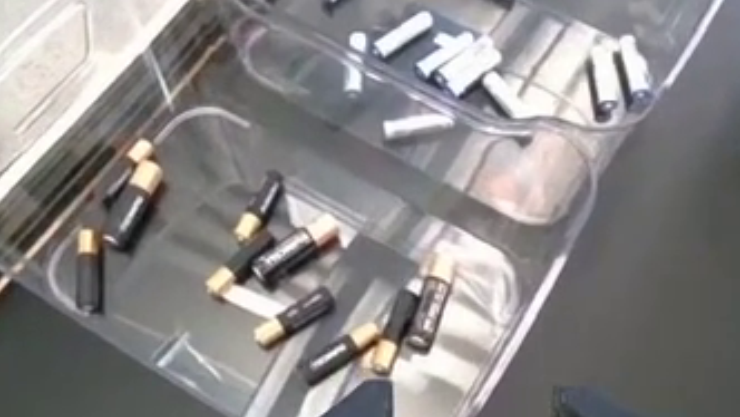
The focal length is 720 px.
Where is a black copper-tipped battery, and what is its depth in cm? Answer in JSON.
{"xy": [315, 306], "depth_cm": 37.0}
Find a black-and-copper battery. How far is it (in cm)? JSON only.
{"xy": [304, 244], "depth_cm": 38.6}
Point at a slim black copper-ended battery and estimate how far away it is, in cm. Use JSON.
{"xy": [137, 199], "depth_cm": 38.8}
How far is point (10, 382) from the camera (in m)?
0.36
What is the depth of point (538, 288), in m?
0.39
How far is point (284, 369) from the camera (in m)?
0.36
